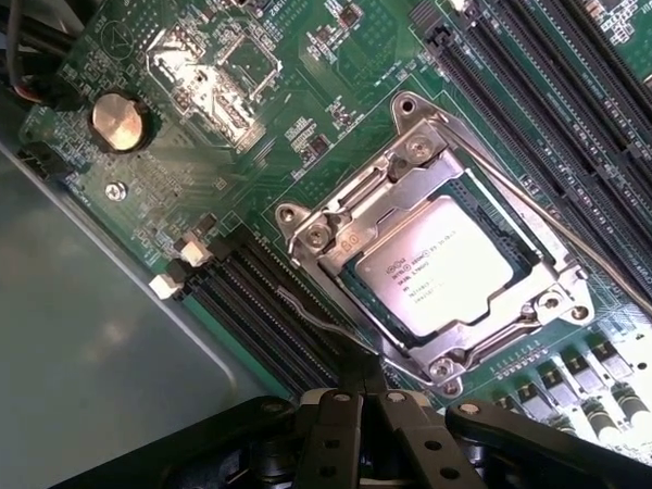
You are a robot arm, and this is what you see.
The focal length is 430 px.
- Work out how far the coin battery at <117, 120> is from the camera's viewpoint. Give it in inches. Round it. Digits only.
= 6
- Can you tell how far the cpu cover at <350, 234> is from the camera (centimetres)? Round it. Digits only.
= 15
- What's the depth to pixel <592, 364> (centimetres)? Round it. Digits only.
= 15
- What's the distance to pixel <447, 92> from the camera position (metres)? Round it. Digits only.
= 0.13
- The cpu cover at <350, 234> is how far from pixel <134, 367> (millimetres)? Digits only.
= 104
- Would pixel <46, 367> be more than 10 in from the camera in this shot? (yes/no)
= no
